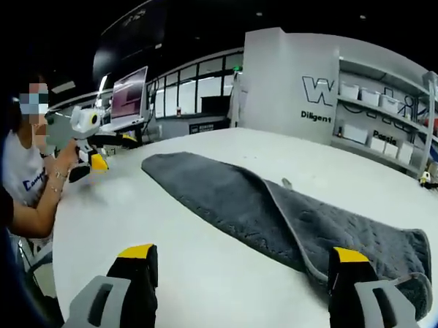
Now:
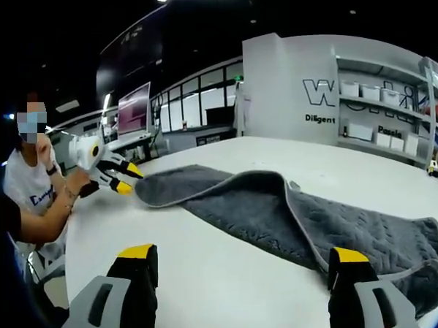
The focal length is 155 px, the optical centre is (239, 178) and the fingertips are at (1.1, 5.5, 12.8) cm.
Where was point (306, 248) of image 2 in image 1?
[295, 249]
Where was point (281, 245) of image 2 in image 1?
[270, 244]
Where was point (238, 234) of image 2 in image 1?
[227, 230]
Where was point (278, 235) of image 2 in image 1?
[266, 234]
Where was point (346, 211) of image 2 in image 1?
[336, 214]
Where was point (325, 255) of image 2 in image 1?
[313, 257]
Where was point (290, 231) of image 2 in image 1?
[279, 231]
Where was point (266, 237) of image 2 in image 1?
[255, 234]
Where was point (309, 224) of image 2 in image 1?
[298, 224]
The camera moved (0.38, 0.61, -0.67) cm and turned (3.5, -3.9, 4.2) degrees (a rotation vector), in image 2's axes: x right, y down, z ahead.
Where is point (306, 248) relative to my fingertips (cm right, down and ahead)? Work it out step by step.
Match in image 1: (295, 249)
Lens distortion: too large to triangulate
Depth by eye ≈ 16.4 cm
Right of the camera ≈ 8.2 cm
Down from the camera ≈ 8.5 cm
Offset = (right, down, depth) − fingertips = (8.2, 8.5, 16.4) − (1.1, 5.5, 12.8) = (7.1, 3.0, 3.6) cm
Between the fingers? no
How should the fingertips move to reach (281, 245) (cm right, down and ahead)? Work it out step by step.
Match in image 1: (270, 244)
Lens distortion: small
Without the rotation = (270, 244) rotated by (-3.5, 3.9, -4.2) degrees = (288, 254)
Parallax in y = 254 − 245 = 9 px, too small to triangulate
Depth by eye ≈ 18.1 cm
Right of the camera ≈ 5.4 cm
Down from the camera ≈ 8.6 cm
Offset = (right, down, depth) − fingertips = (5.4, 8.6, 18.1) − (1.1, 5.5, 12.8) = (4.3, 3.1, 5.3) cm
Between the fingers? no
